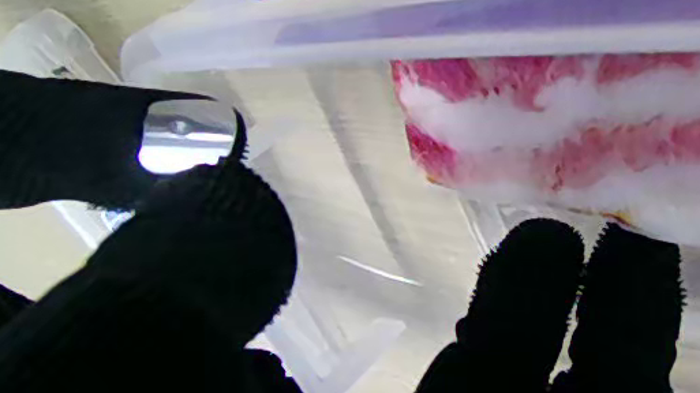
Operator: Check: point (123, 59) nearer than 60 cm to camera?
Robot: Yes.
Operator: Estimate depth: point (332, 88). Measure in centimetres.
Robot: 21.2 cm.
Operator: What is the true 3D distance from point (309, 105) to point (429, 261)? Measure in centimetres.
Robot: 5.9 cm.
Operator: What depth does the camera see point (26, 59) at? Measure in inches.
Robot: 12.7 in.
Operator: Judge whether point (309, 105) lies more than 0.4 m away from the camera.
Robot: No.
